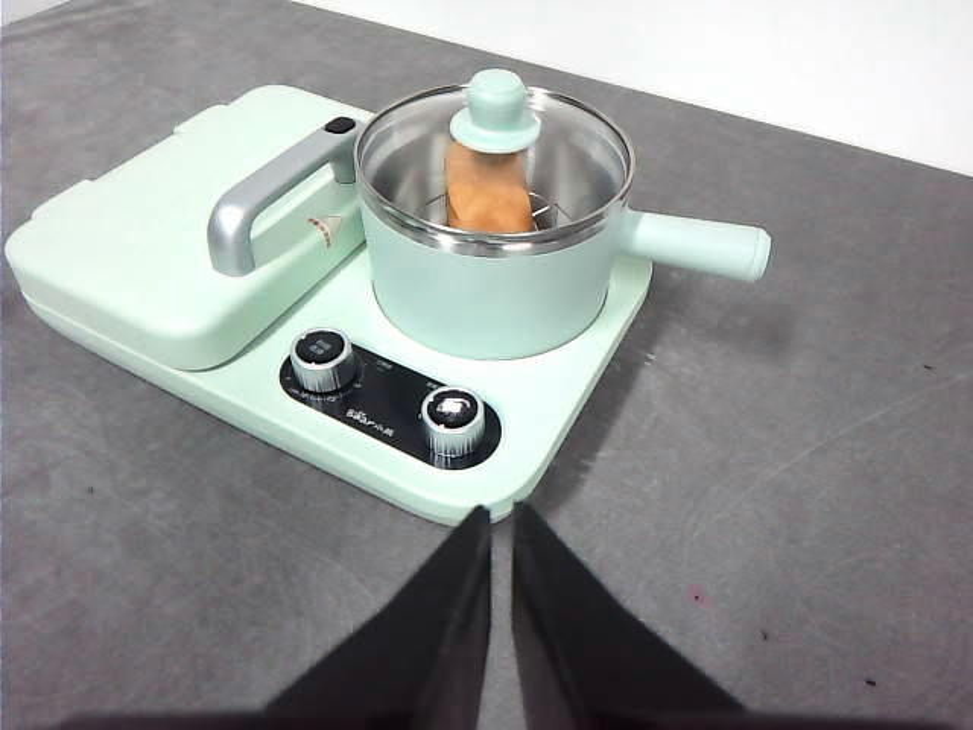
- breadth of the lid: 0.101 m
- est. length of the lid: 0.156 m
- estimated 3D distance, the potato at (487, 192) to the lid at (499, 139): 0.030 m
